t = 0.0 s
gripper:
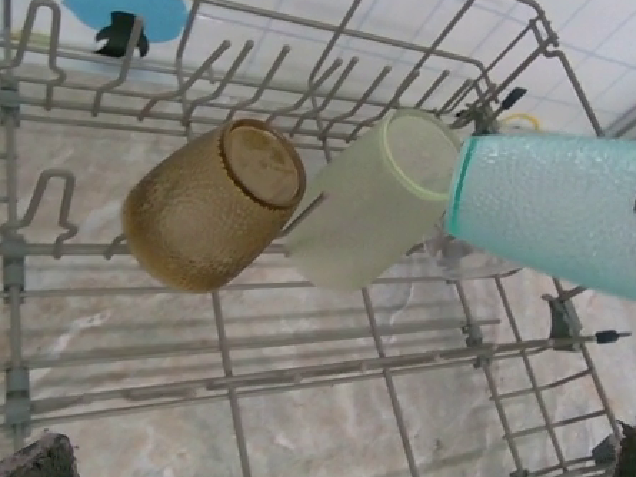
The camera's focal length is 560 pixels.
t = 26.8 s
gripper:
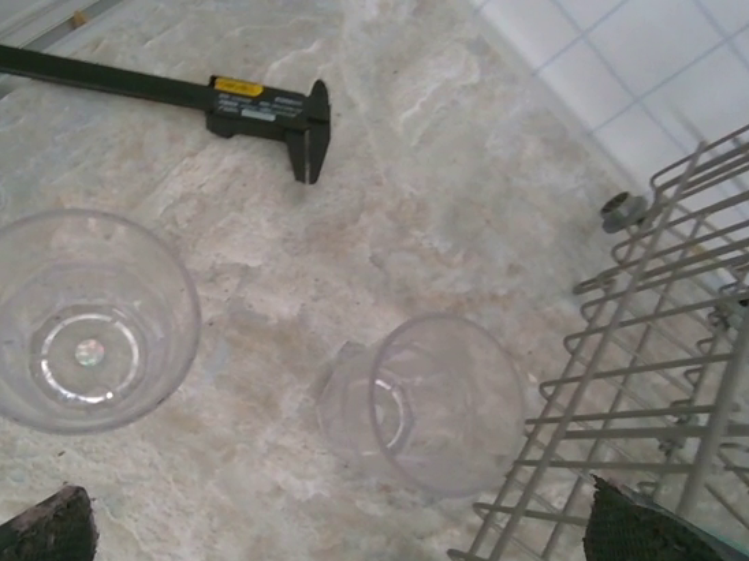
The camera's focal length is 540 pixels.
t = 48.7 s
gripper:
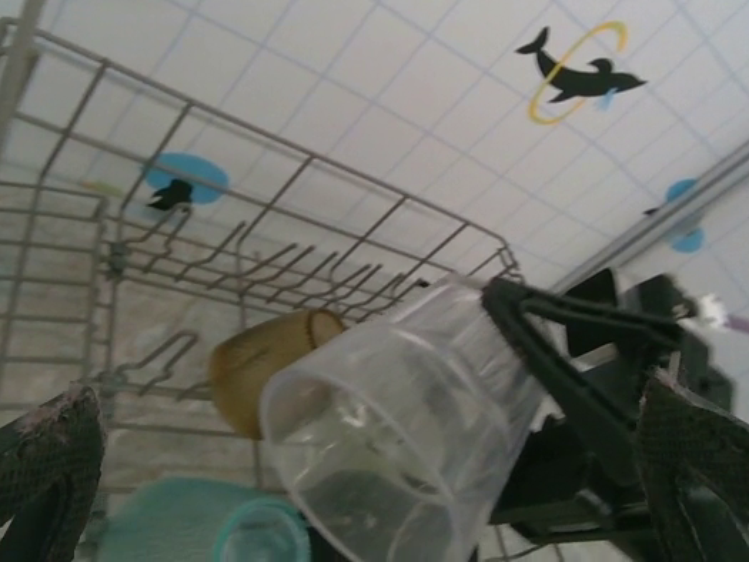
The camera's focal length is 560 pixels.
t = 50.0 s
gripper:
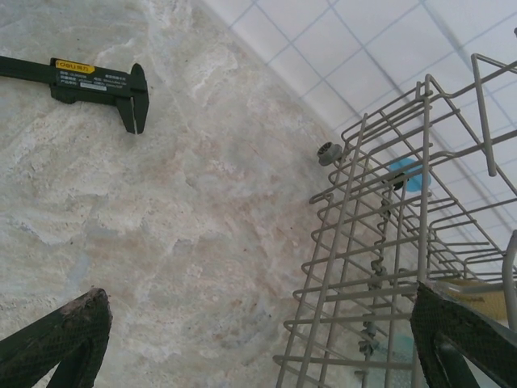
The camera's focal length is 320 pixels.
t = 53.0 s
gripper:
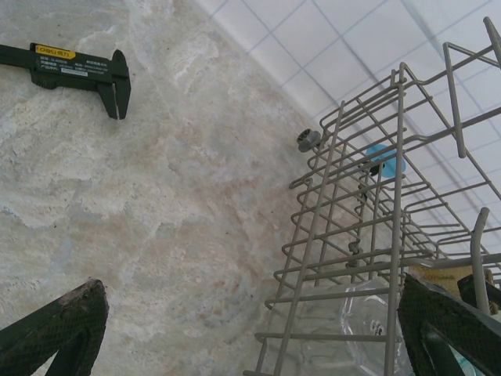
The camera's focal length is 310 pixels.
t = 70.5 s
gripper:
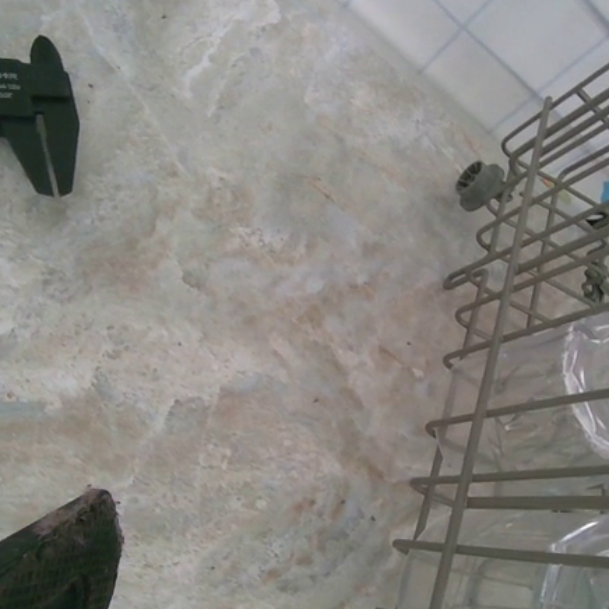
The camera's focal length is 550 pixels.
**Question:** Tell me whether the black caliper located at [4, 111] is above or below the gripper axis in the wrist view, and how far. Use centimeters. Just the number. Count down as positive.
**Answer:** -5.1

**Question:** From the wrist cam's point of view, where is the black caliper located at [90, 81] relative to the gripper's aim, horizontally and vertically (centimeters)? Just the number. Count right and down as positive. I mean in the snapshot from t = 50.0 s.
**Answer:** -14.2, -3.7

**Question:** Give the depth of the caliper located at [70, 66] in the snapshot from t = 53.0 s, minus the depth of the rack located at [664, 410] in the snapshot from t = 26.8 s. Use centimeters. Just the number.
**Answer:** -13.1

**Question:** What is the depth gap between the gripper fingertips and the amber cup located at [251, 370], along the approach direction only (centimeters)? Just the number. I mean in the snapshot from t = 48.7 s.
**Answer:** 19.8

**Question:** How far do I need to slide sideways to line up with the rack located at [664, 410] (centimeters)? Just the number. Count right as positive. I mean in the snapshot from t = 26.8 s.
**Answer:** +23.7

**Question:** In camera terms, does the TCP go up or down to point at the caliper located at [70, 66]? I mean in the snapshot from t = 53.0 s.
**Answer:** up

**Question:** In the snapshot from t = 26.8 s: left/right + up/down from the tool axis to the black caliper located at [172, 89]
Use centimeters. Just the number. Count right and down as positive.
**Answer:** -9.7, -5.5

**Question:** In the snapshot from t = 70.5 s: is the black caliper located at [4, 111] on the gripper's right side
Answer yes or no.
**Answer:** no

